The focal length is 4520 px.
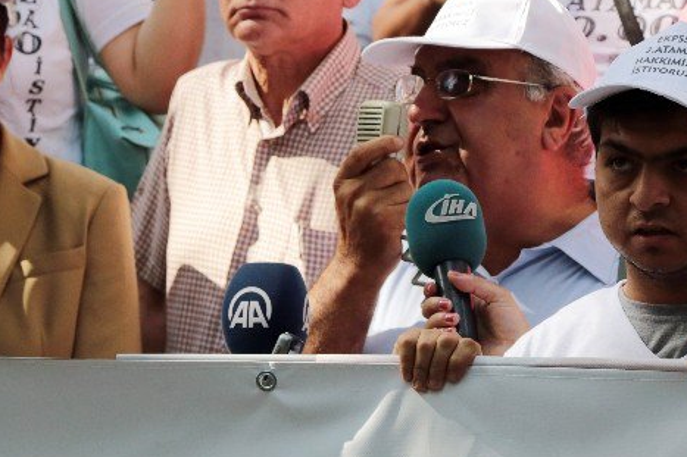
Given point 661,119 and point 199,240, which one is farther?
point 199,240

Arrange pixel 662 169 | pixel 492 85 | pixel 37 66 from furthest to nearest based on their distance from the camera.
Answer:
pixel 37 66, pixel 492 85, pixel 662 169

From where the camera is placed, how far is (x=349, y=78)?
1123 cm

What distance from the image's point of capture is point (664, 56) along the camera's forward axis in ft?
27.1

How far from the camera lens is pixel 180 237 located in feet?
36.1

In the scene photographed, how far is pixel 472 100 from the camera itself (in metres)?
9.89

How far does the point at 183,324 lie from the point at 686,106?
2.91m

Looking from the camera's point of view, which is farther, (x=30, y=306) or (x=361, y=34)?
(x=361, y=34)

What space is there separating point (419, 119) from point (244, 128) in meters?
1.35

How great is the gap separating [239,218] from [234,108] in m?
0.43

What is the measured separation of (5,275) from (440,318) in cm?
193

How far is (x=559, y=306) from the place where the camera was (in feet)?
31.6

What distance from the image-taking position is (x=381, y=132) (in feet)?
30.3

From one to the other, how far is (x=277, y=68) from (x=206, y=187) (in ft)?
1.22

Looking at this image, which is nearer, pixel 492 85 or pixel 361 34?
pixel 492 85

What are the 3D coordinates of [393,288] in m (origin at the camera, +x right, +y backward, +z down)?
(0.11, -10.10, 0.13)

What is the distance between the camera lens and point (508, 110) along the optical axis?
991 cm

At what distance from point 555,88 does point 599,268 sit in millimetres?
463

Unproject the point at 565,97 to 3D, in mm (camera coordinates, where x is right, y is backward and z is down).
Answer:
(493, -10033, -291)

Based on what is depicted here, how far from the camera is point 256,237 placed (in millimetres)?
10819

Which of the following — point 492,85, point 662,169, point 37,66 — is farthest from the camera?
point 37,66

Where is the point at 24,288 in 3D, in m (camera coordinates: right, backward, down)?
(-0.67, -9.56, 0.13)

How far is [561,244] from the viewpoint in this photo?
32.2ft
